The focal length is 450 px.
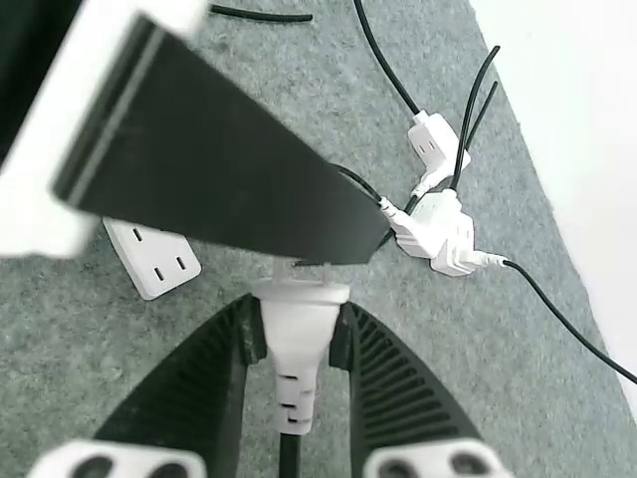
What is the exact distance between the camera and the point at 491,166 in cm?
44.1

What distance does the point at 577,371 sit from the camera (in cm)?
44.6

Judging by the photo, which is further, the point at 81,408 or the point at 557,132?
the point at 557,132

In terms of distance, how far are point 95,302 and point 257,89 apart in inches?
6.83

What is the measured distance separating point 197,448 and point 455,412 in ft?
0.156

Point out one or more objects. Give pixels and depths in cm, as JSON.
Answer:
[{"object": "white outlet socket", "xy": [150, 261], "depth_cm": 23.4}, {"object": "white two-prong plug", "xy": [297, 334], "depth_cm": 12.5}]

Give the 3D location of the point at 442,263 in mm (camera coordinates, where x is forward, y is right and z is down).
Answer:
(349, 98, 21)

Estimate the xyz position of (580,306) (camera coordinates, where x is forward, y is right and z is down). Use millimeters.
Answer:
(475, 277, 74)

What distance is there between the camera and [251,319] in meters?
0.121

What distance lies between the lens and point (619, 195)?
45.1 cm

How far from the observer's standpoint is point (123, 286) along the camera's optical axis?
241mm

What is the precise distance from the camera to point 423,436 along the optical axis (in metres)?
0.081

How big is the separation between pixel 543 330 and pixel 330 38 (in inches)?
12.84

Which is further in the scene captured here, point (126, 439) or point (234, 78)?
point (234, 78)

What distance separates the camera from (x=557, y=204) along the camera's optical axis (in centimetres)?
48.1

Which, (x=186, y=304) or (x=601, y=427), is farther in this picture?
(x=601, y=427)

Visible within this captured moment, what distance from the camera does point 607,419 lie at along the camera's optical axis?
0.457 meters

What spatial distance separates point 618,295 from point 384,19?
1.201 ft
